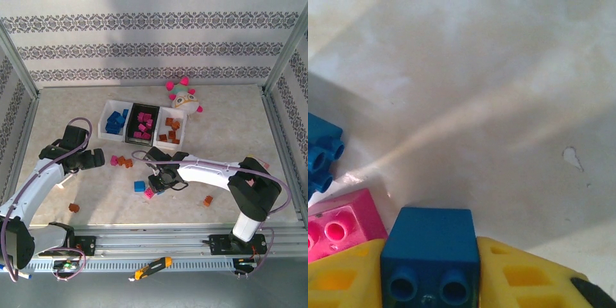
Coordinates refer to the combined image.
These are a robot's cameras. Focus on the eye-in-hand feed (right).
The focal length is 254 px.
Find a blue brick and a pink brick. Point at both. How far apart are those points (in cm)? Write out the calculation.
Blue brick: pixel (428, 244), depth ≈ 8.4 cm
Pink brick: pixel (334, 226), depth ≈ 10.1 cm
Offset in the image plane ≈ 3.7 cm
Depth offset = 10.1 - 8.4 = 1.7 cm
Straight-line distance = √(offset in the image plane² + depth offset²) = √(3.7² + 1.7²) = 4.1 cm
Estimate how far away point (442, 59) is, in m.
0.101
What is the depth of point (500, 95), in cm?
10.1
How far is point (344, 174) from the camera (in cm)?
11.8
